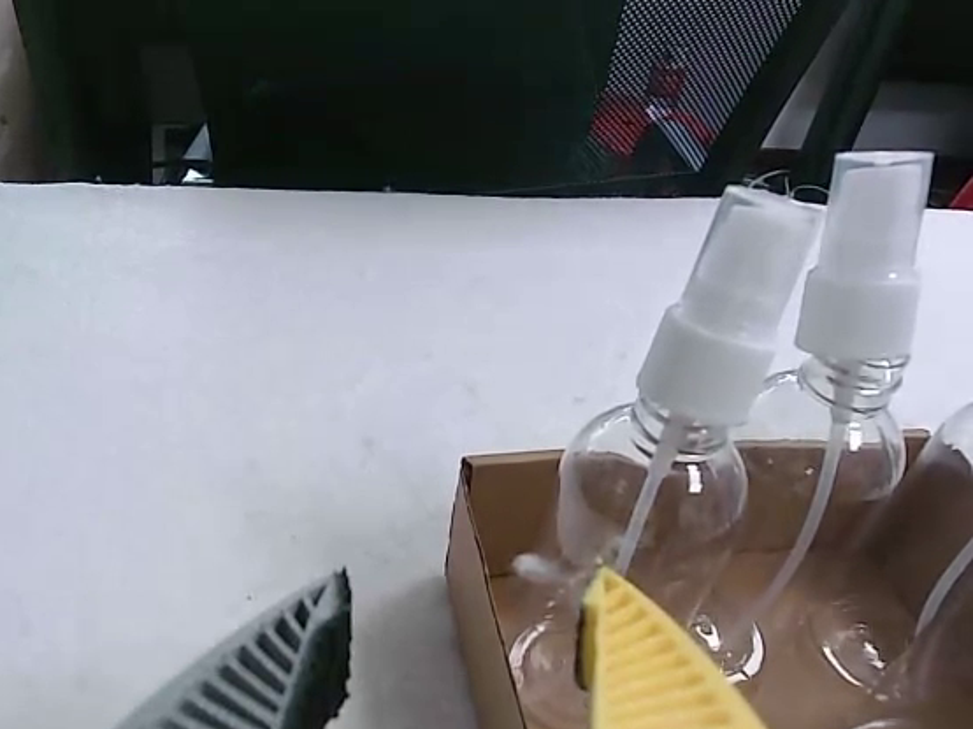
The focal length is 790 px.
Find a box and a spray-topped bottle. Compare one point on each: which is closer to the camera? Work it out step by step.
Box: at (506, 490), depth ~ 24.1 cm
Spray-topped bottle: at (650, 501), depth ~ 17.0 cm
Depths: 17.0 < 24.1
Answer: spray-topped bottle
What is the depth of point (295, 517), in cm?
28.3
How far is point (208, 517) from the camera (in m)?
0.281
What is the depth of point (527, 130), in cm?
61.2
